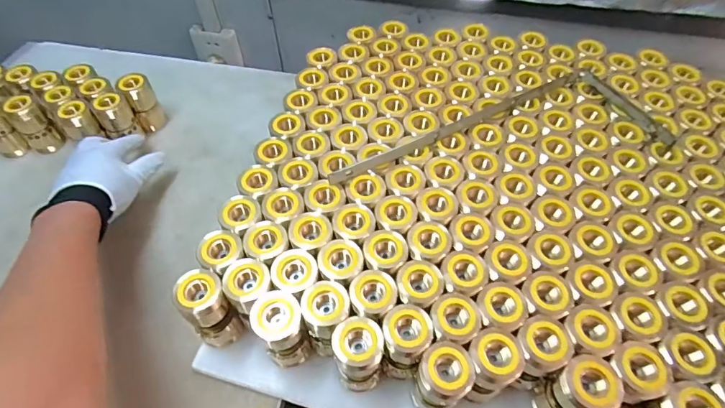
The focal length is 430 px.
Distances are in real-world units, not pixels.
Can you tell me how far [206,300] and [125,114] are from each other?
0.325 meters

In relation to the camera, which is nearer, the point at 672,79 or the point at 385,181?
the point at 385,181

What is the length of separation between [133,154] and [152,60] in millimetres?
190

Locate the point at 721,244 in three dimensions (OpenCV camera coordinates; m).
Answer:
(0.327, 0.037, 0.393)

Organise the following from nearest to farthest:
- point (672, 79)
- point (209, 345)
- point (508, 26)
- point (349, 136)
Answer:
point (209, 345) → point (349, 136) → point (672, 79) → point (508, 26)

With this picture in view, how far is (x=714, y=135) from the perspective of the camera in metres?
0.468

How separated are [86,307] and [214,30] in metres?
0.651

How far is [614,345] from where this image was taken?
1.131 feet

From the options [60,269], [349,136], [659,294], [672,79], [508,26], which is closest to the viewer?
[60,269]

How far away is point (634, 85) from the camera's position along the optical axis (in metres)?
0.516

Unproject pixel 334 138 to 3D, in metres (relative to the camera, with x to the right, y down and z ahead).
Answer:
(-0.031, -0.072, 0.472)

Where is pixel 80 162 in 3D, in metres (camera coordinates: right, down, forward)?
(-0.310, -0.046, 0.474)

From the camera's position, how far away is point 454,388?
329mm

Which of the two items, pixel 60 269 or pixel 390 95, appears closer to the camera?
pixel 60 269

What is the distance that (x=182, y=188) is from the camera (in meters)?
0.540

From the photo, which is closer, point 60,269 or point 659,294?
point 60,269

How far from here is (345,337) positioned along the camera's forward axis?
34.5 centimetres

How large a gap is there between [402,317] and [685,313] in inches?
9.41

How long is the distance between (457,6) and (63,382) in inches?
26.75

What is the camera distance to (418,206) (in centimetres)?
42.1

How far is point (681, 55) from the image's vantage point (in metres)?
0.668

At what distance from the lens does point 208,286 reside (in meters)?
0.372

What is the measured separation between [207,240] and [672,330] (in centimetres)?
40.0
